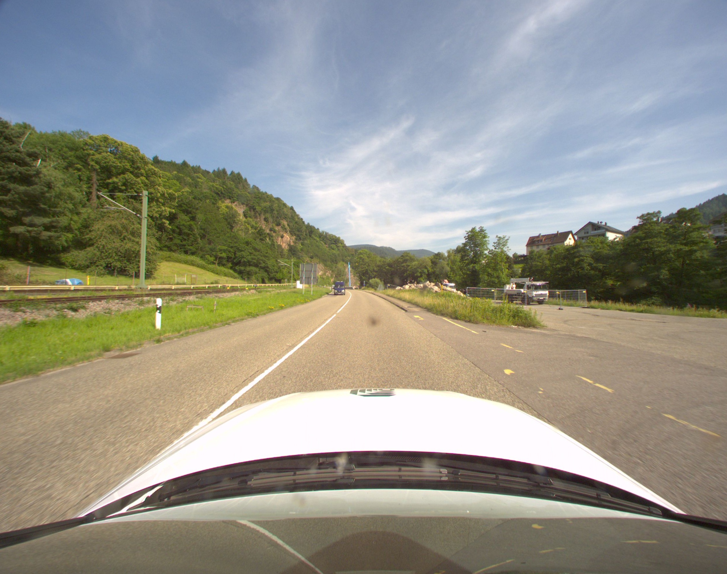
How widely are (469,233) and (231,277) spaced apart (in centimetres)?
6331

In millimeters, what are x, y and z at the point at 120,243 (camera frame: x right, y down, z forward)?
(-37483, -6158, 41081)

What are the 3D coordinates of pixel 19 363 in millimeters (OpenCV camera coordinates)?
(-6457, 1430, 5036)

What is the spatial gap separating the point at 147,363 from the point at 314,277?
3431 cm

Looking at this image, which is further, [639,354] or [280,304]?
[280,304]

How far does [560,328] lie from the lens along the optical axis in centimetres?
1185

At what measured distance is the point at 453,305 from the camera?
14246 millimetres

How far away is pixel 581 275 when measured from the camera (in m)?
77.9

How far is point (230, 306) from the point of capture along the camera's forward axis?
676 inches

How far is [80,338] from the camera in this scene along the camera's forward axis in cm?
676

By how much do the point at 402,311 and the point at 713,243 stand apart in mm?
92485

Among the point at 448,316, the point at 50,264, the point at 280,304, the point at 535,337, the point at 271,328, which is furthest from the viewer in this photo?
the point at 50,264

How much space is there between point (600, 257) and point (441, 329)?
89931 mm

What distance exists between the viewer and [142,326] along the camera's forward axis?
8.90m

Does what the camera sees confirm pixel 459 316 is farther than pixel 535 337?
Yes

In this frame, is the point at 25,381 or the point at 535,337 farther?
the point at 535,337

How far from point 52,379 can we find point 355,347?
18.7 feet

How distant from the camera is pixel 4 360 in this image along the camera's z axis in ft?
16.6

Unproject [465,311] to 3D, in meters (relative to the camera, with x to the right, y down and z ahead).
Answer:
(4.62, 1.25, 12.96)

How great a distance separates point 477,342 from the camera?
7.60 meters

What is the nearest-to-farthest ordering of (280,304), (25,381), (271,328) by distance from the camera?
1. (25,381)
2. (271,328)
3. (280,304)

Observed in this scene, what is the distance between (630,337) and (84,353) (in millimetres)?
16733

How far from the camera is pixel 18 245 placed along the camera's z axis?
3803cm
